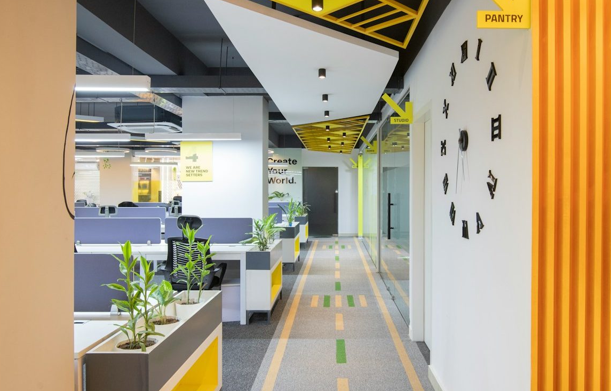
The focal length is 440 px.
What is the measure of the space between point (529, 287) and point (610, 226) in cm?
43

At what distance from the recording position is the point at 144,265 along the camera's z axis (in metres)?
2.39

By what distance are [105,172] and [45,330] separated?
18135 millimetres

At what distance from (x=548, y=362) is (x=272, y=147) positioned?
13.7 metres

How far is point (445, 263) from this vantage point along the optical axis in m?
3.33

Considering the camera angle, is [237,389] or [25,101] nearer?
[25,101]

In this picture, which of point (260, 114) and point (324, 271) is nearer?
point (260, 114)

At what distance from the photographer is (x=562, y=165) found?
1.79m

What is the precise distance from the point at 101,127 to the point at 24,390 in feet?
38.4

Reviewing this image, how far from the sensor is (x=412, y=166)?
475 cm

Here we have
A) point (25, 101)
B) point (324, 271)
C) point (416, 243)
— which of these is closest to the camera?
point (25, 101)

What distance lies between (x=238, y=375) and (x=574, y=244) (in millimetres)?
3080

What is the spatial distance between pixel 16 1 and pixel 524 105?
2.04 meters

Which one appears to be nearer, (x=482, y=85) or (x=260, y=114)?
(x=482, y=85)

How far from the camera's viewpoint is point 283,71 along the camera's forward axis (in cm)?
467

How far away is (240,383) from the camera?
3.79 metres

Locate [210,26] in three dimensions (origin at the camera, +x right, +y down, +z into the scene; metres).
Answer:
(-1.14, -2.05, 5.28)

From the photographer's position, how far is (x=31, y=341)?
5.58ft

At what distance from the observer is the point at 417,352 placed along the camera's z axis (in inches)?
175

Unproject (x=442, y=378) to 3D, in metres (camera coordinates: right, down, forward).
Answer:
(1.07, 1.42, 3.40)

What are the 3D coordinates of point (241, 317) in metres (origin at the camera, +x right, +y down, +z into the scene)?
(-0.77, 1.49, 5.49)

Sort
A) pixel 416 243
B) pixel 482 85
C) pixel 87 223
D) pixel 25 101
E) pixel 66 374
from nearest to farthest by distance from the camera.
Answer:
pixel 25 101 < pixel 66 374 < pixel 482 85 < pixel 416 243 < pixel 87 223

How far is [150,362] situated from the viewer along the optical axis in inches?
82.9
